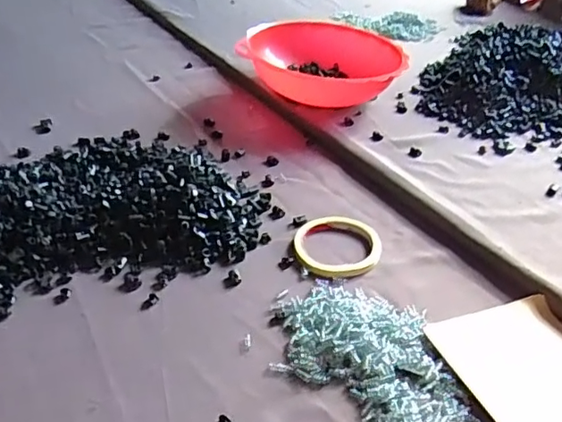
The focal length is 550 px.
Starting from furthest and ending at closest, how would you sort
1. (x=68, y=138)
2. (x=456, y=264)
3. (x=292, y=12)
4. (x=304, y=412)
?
(x=292, y=12)
(x=68, y=138)
(x=456, y=264)
(x=304, y=412)

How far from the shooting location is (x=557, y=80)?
95.9cm

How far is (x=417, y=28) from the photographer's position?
1230mm

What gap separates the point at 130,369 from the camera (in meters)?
0.45

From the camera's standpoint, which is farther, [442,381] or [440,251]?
[440,251]

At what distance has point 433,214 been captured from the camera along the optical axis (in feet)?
2.13

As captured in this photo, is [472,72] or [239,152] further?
[472,72]

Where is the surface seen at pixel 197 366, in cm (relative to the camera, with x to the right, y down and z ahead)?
(-6.9, 12.9, 46.0)

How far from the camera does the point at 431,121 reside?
0.86m

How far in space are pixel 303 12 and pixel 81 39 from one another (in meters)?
0.50

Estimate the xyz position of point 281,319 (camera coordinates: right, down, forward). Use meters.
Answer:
(0.001, 0.099, 0.508)

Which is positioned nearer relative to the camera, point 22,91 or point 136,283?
point 136,283

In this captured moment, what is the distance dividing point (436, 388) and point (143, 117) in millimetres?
558

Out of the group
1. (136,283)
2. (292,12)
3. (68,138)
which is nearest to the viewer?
(136,283)

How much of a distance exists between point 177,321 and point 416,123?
51.9 centimetres

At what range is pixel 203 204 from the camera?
591 mm

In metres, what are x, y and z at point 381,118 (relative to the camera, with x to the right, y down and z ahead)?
(0.155, -0.143, 0.857)

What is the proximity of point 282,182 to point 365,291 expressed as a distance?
207 mm

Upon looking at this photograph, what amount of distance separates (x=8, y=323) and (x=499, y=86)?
79.6 centimetres

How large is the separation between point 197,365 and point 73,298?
13.7cm

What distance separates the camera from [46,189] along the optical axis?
602mm

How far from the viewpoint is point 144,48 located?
103.8 centimetres

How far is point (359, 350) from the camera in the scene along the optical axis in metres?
0.47
